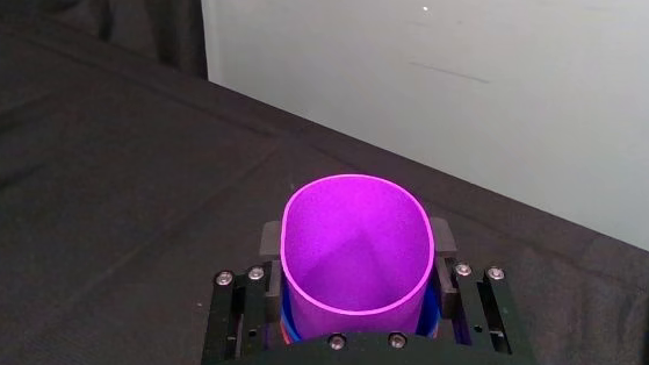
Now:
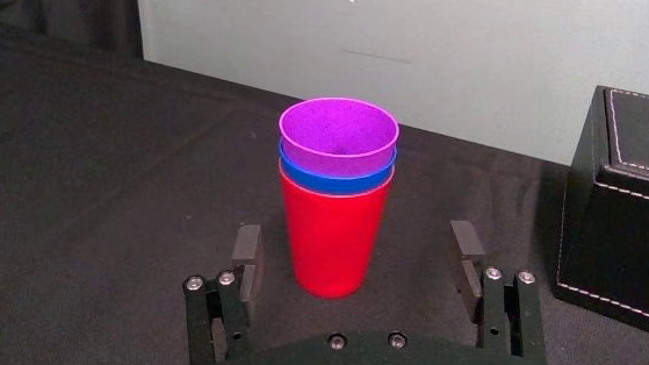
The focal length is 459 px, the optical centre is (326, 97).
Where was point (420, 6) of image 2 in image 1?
[506, 20]
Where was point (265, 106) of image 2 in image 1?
[311, 146]
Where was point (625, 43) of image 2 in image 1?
out of view
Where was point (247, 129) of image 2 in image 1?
[287, 179]
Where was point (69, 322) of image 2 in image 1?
out of view
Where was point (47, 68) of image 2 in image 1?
[94, 82]
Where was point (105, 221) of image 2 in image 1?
[109, 301]
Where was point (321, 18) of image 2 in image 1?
[389, 26]
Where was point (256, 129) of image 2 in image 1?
[296, 179]
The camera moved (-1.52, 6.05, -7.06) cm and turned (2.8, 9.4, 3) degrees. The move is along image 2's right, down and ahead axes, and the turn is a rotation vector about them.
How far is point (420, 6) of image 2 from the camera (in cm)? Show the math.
In image 1: (506, 20)
Lens distortion: small
Corrected for the turn = (506, 20) rotated by (-2.8, -9.4, -3) degrees = (419, 39)
Disparity in y = 39 − 6 = 33 px
Pixels from centre = 39 − 97 = -58 px
Depth = (focal length × move down − pixels from centre × move ahead) ÷ disparity = (459 × 6.05 − (-58) × (-7.06)) ÷ 33 = (2776.95 − 409.48) ÷ 33 = 2367.47 ÷ 33 = 71.7 cm
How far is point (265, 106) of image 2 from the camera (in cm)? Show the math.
In image 1: (311, 146)
Lens distortion: small
Corrected for the turn = (311, 146) rotated by (-2.8, -9.4, -3) degrees = (237, 173)
Disparity in y = 173 − 106 = 67 px
Pixels from centre = 173 − 97 = 76 px
Depth = (focal length × move down − pixels from centre × move ahead) ÷ disparity = (459 × 6.05 − 76 × (-7.06)) ÷ 67 = (2776.95 − (-536.56)) ÷ 67 = 3313.51 ÷ 67 = 49.5 cm
